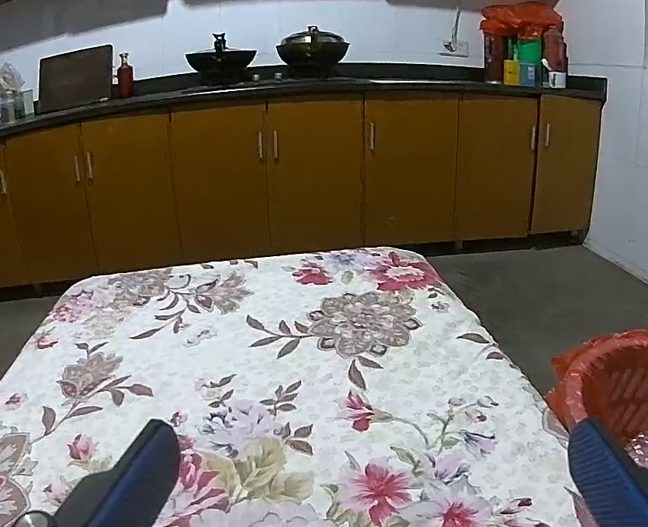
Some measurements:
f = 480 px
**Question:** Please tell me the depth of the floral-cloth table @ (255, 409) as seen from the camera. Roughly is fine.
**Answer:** Roughly 40 cm.

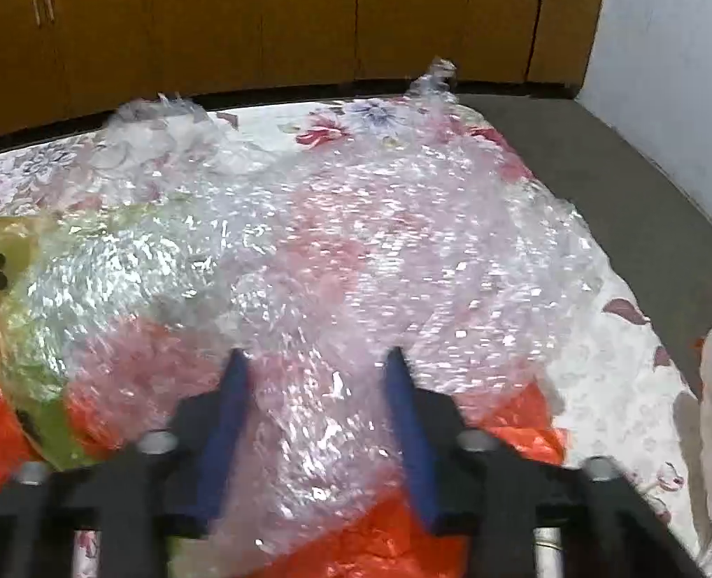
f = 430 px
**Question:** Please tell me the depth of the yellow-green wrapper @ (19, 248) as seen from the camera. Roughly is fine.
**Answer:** Roughly 12 cm.

